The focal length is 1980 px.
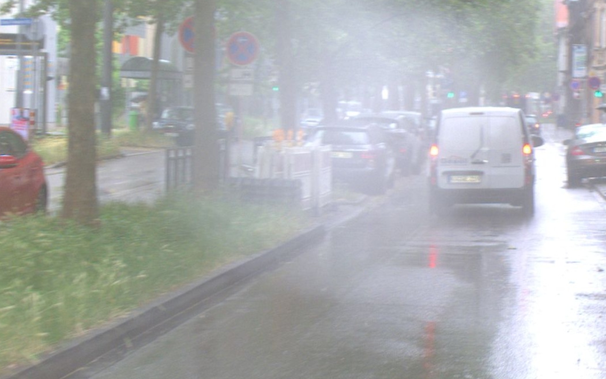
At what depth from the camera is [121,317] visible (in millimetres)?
14264

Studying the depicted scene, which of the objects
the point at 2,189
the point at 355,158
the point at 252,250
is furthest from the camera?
the point at 355,158

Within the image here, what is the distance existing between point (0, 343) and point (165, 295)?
4858mm

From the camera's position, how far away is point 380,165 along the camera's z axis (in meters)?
38.8

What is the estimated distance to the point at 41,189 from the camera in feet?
79.4

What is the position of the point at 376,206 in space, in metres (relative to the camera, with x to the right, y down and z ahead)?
(1.32, 0.31, 35.25)

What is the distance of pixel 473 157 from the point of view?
31806 mm

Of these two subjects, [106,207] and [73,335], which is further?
[106,207]

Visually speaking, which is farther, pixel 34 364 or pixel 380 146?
pixel 380 146

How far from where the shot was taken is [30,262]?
1518 centimetres

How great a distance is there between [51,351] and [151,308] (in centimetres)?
311

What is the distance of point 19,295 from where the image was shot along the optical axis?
12220 millimetres

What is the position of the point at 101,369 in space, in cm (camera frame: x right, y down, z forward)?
(-128, 114, 1259)

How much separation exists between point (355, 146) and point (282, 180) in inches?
345

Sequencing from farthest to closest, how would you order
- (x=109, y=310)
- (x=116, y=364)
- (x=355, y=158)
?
(x=355, y=158) > (x=109, y=310) > (x=116, y=364)

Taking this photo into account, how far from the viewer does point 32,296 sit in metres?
12.9

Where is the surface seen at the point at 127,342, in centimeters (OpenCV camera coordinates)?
(-120, 104, 1353)

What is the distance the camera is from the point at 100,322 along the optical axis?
44.3ft

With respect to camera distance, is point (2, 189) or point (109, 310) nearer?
point (109, 310)

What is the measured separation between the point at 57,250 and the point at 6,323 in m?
4.37

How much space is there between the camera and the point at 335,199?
32587 mm

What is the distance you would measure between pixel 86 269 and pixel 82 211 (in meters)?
4.85

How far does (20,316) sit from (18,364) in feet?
3.22
